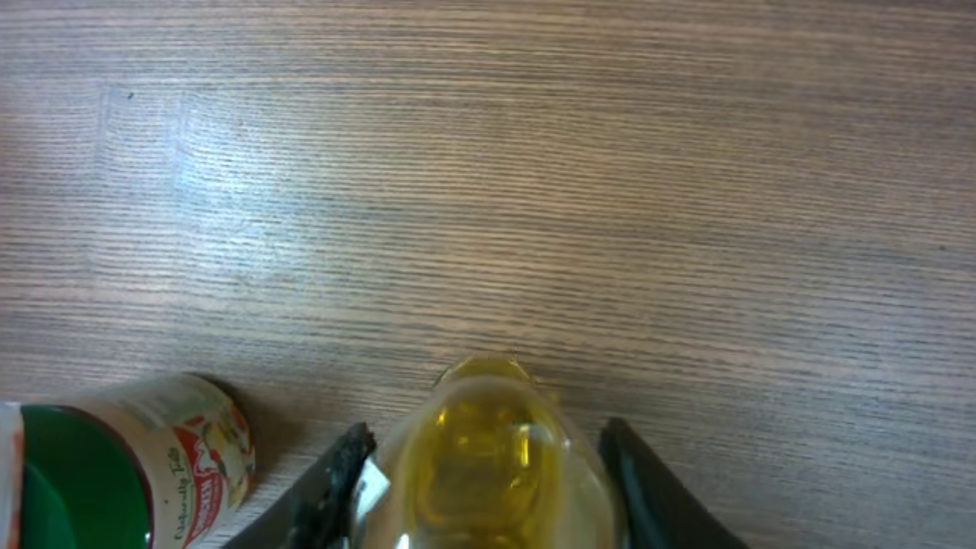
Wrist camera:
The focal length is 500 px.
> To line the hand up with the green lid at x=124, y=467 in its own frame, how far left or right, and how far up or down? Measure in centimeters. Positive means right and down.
-10.0, 3.5
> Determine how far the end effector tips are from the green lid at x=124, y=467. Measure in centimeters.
11.0
